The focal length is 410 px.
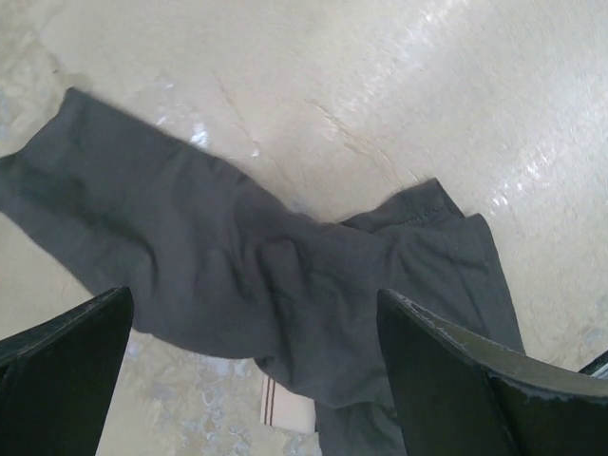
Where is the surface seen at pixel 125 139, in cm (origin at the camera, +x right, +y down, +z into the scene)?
(-10.4, -5.2, 23.1)

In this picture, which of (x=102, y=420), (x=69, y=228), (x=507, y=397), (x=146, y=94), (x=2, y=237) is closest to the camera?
(x=507, y=397)

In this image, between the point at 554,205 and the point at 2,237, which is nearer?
the point at 554,205

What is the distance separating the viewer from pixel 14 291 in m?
0.264

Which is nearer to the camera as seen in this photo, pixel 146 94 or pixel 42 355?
pixel 42 355

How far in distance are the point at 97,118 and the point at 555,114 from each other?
0.829ft

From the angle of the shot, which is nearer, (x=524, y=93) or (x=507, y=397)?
(x=507, y=397)

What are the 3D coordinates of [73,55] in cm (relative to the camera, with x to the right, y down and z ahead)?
(-14.0, -10.4, 23.7)

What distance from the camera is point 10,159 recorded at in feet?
0.710

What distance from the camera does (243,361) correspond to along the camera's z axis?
0.852ft

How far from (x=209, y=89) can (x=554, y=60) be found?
185mm

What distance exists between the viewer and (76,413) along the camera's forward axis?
0.332 ft

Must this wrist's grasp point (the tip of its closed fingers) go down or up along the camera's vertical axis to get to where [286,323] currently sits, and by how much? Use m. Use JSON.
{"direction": "down", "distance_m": 0.025}

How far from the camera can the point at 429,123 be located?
0.229 meters

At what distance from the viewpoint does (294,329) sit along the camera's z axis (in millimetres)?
217

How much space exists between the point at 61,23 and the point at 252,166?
0.144 meters

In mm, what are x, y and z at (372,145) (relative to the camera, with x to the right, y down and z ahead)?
(38, -46, 233)

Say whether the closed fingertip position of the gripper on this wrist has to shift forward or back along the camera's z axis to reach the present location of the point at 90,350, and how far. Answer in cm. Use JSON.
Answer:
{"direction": "back", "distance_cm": 3.7}

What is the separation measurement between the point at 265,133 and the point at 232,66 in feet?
0.140

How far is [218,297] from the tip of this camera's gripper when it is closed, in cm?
7.4

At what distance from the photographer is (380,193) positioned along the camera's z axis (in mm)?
237

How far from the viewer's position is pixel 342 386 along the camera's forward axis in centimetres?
22.5

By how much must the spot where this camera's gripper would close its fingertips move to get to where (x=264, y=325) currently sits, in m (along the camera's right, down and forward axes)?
(-0.002, 0.025, 0.063)

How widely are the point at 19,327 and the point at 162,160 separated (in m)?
0.163

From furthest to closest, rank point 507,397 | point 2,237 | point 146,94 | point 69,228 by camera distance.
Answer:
point 2,237, point 146,94, point 69,228, point 507,397

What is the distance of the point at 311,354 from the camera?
0.218 metres

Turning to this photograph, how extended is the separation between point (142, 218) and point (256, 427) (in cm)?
15.4
